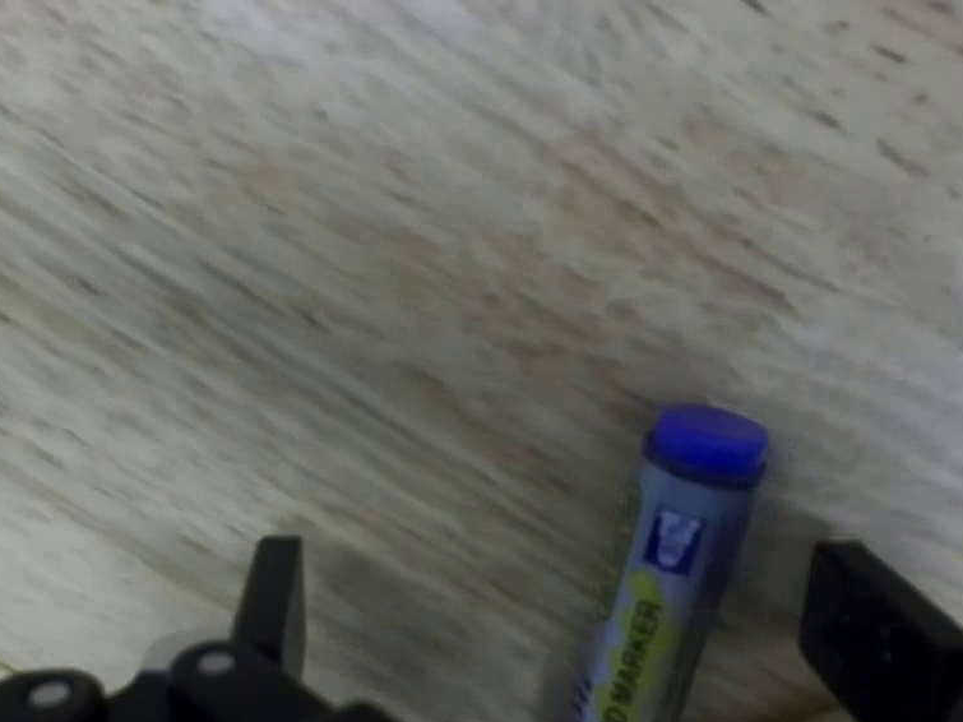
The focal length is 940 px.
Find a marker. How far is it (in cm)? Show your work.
Pixel: (674, 579)
Edges: (619, 585), (716, 611)
Size in pixels = √((716 - 619)² + (611 - 585)²) = 100 px
True size ≈ 1.6 cm
Distance from the camera = focal length · true size / size in pixels = 940 · 1.6 / 100 = 15.0 cm
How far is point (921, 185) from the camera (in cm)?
13.7
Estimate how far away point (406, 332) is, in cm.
15.3
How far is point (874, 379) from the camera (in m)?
0.148
